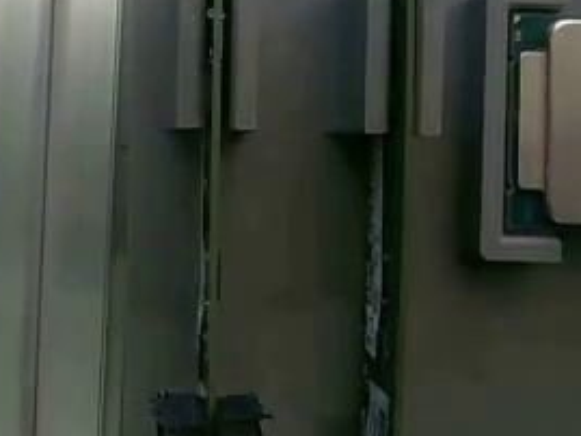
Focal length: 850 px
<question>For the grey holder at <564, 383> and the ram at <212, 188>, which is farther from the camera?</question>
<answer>the grey holder</answer>
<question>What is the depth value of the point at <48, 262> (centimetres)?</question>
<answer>around 18.8 centimetres</answer>
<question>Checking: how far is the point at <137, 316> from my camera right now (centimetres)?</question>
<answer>around 19.0 centimetres</answer>
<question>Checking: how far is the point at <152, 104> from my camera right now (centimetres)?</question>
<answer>around 18.5 centimetres</answer>
